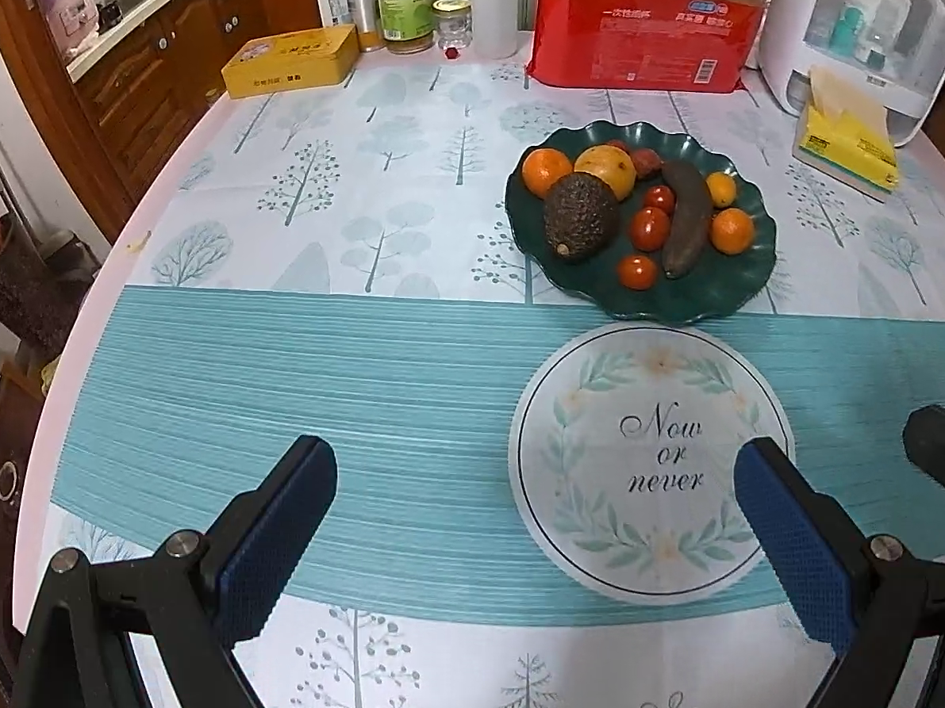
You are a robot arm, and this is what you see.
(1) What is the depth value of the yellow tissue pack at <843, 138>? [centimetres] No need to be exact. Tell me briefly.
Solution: 46 cm or so.
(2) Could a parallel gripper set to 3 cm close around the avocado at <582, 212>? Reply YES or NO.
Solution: NO
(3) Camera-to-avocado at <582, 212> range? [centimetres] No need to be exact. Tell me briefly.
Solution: Close to 36 cm.
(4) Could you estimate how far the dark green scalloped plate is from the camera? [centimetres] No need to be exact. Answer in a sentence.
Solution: I'd say 38 cm.
